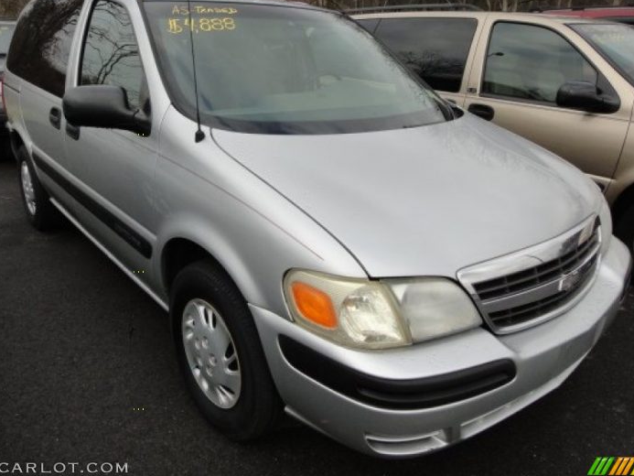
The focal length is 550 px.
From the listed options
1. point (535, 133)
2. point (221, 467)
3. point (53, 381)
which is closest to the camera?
point (221, 467)

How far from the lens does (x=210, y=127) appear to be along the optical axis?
2.17 metres

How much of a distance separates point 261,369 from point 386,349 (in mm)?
485

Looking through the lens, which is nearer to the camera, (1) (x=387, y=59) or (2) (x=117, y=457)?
(2) (x=117, y=457)

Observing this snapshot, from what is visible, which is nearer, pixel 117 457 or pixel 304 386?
pixel 304 386

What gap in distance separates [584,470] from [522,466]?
0.24 meters

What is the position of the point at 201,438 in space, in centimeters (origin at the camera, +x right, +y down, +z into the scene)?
(-46, 81, 223)

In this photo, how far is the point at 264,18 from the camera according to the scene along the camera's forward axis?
280 centimetres

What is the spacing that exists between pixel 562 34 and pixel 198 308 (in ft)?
10.2

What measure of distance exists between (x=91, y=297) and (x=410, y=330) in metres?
2.31

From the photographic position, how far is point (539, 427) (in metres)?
2.33

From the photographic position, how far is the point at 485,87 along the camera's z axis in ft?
13.3

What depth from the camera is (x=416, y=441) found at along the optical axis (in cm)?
171

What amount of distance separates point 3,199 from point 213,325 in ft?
13.2

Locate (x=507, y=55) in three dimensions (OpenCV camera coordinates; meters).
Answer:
(1.39, -1.33, 3.99)

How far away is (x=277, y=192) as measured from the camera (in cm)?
184

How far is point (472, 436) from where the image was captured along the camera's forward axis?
1770mm

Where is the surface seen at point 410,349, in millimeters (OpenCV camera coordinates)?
(277, 330, 1646)

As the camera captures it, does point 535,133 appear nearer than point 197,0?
No

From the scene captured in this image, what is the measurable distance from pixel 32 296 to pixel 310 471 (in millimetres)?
2148

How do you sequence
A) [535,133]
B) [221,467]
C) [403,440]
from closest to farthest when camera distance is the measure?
[403,440]
[221,467]
[535,133]

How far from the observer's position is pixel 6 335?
2904mm

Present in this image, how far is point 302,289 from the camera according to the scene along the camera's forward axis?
169 centimetres
